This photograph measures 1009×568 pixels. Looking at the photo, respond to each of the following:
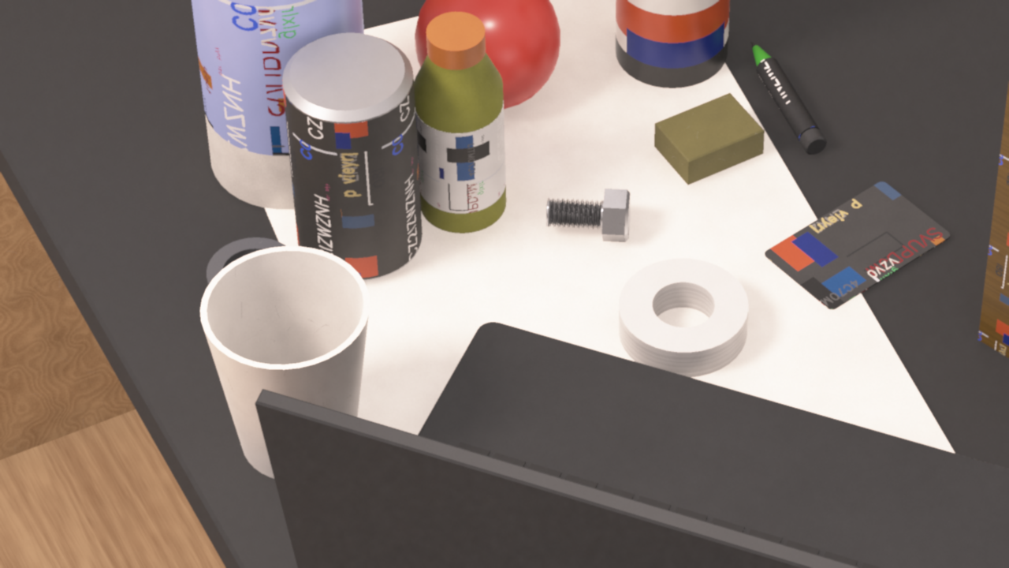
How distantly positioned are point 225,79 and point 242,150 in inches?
1.91

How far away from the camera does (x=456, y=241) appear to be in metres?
1.75

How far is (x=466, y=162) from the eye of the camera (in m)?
1.71

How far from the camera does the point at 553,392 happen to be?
1.66 metres

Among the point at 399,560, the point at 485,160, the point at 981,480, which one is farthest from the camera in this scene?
the point at 485,160

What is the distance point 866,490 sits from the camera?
5.270 ft

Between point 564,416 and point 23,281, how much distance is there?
2.938 ft

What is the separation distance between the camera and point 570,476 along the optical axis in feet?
5.30

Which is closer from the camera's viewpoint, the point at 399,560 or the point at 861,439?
the point at 399,560

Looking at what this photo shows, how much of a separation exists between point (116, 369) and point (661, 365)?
28.5 centimetres

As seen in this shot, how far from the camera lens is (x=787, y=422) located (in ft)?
5.37

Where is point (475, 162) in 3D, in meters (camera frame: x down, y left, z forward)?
(-0.063, 0.015, 1.715)

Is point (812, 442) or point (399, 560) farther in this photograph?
point (812, 442)

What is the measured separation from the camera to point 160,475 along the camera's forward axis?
255.0 centimetres

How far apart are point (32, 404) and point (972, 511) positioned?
1114mm

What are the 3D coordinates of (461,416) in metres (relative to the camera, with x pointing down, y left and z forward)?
(0.066, 0.021, 1.645)

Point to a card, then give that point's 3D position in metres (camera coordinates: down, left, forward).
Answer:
(857, 245), at (-0.020, -0.186, 1.737)

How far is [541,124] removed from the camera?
5.932 feet
